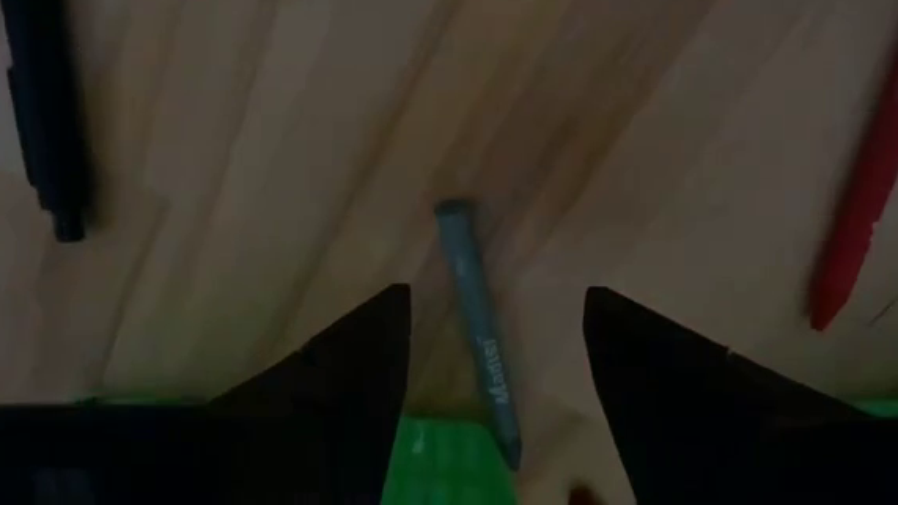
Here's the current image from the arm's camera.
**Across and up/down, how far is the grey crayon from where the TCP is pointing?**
0.2 inches to the left and 0.7 inches down

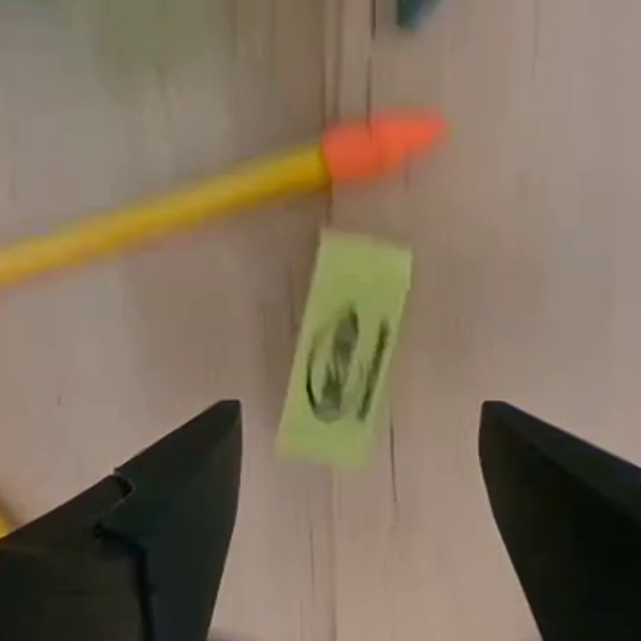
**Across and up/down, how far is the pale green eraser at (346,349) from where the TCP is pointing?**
0.1 inches to the left and 0.3 inches up

